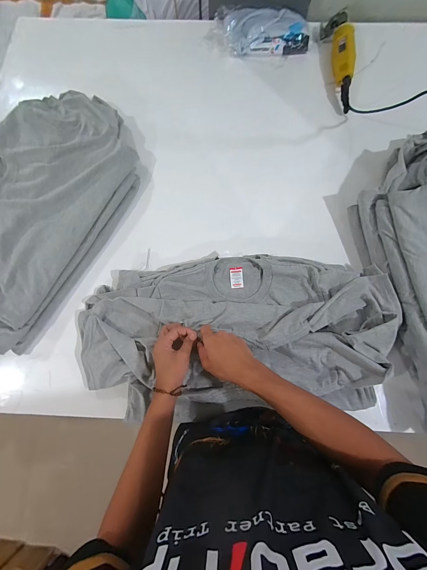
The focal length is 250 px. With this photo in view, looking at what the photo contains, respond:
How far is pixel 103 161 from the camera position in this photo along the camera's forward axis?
0.623m

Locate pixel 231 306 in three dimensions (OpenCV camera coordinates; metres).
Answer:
(0.041, 0.049, 0.563)

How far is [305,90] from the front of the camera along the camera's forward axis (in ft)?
2.519

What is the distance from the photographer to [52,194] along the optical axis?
0.602m

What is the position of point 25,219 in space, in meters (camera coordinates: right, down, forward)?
(-0.443, -0.155, 0.584)

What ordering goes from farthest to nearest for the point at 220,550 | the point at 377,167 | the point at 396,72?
the point at 396,72 → the point at 377,167 → the point at 220,550

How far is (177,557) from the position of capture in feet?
0.723

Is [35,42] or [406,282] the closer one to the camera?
[406,282]

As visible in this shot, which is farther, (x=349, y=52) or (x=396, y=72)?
(x=396, y=72)

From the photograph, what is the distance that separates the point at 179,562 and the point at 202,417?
0.310 meters

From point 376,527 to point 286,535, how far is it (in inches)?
3.26

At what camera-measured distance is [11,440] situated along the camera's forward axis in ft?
4.343

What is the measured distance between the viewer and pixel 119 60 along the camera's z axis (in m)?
0.805

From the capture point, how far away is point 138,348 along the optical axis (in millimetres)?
529

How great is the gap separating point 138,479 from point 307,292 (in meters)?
0.486

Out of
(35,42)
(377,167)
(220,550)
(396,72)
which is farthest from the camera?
(396,72)

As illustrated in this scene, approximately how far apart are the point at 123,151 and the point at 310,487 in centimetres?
75.8

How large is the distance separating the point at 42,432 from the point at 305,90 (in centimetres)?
194.2

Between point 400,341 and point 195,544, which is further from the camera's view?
point 400,341

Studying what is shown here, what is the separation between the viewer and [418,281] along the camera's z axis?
0.523 m

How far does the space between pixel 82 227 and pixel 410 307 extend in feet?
2.527

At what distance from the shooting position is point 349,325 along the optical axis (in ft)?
1.809

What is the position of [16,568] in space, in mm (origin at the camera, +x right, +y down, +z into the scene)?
(-813, 1169, 1021)
